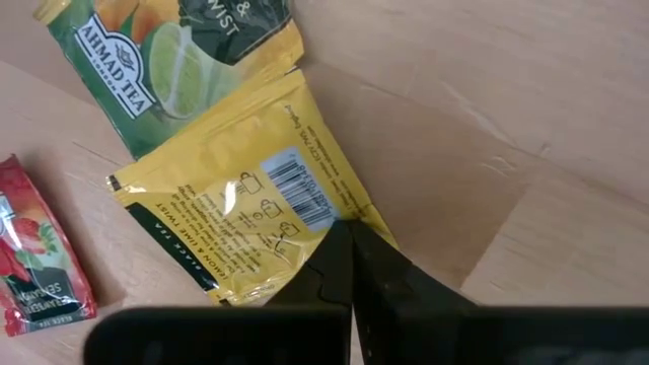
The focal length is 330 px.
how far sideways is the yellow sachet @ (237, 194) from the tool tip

My estimate is 3.7 centimetres left.

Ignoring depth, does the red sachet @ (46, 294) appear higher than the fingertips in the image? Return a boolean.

False.

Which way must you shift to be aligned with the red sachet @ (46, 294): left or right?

Left, as far as I can tell.

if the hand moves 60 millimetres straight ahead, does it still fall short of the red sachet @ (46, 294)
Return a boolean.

false

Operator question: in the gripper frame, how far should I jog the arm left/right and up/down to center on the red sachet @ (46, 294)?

The gripper should go 13.7 centimetres left and 4.6 centimetres down.

